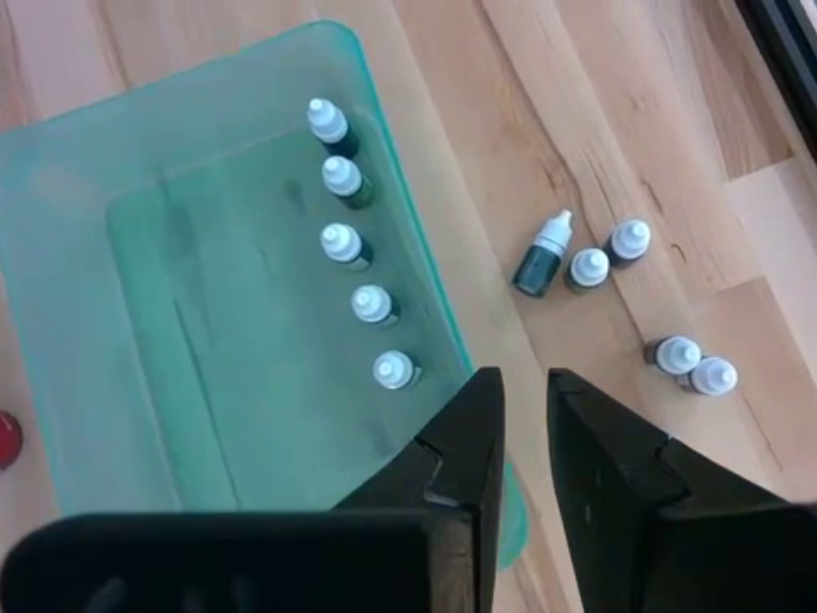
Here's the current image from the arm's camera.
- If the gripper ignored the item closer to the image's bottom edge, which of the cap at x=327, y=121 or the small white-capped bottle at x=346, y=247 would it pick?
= the cap
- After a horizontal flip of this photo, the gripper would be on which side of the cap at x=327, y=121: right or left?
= left
